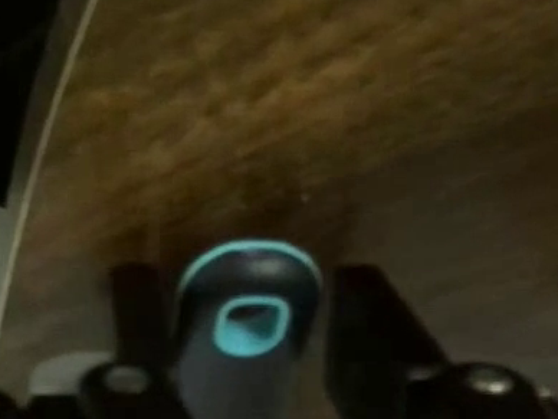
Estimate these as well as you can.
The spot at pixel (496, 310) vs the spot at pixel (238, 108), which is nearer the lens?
spot at pixel (238, 108)
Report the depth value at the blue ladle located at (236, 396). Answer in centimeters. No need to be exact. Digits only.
18
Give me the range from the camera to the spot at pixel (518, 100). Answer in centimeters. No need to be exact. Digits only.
17
